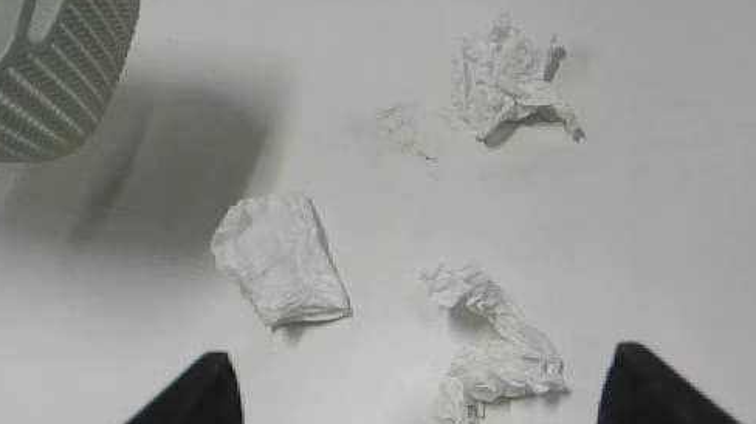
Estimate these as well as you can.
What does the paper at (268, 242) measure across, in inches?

Best guess: 2.0 inches.

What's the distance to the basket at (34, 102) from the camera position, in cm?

Its depth is about 30.2 centimeters.

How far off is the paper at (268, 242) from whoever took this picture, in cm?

The depth is 39.6 centimeters.

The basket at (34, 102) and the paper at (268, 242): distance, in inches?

5.1 inches or so.

